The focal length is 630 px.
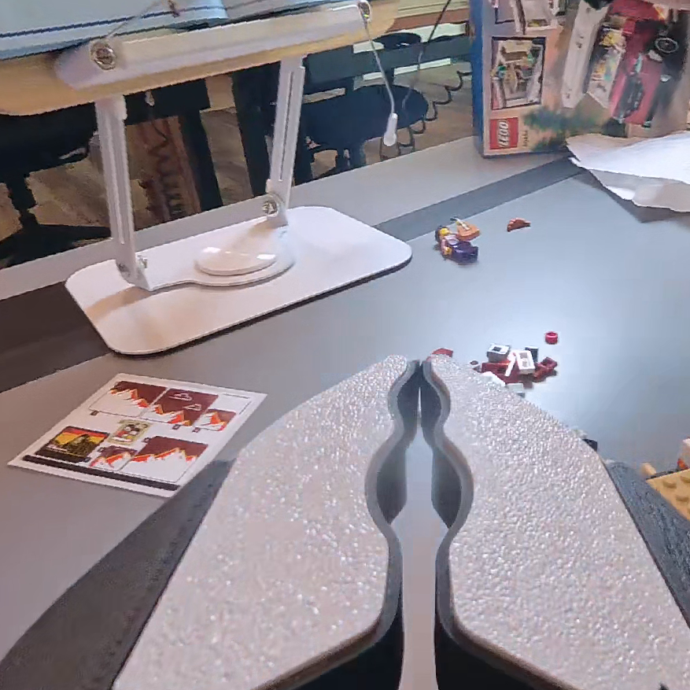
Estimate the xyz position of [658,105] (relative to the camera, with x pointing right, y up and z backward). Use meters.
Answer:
(0.337, 0.248, -0.653)

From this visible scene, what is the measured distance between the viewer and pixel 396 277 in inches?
18.11

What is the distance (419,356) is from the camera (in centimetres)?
36.7

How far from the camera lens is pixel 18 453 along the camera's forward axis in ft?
1.106

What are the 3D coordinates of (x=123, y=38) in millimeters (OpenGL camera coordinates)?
(-100, 144, -338)

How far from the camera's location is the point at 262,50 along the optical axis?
411 millimetres

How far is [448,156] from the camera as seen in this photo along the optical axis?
70.6 cm

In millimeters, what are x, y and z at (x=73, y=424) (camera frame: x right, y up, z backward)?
(-137, -45, -353)

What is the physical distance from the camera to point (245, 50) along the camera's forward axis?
1.281 ft

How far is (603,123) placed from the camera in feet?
2.178

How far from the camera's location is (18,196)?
2.163 metres

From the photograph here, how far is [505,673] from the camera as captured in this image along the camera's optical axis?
6.2 cm
